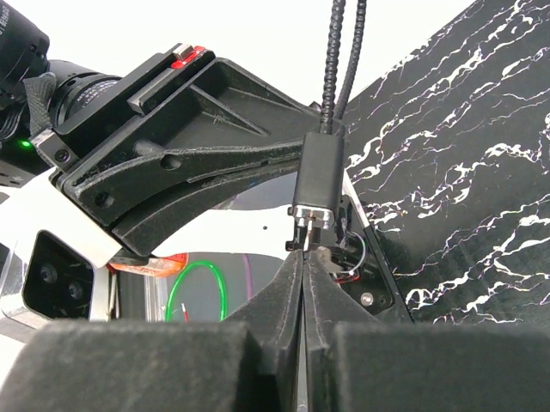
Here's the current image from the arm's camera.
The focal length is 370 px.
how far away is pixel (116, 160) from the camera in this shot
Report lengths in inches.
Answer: approximately 7 in
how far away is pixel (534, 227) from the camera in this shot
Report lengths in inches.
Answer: approximately 16 in
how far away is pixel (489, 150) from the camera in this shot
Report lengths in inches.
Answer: approximately 19 in
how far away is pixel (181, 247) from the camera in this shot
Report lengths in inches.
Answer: approximately 20 in
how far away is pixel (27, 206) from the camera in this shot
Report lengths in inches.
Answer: approximately 7 in
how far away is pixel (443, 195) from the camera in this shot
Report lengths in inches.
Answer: approximately 20 in
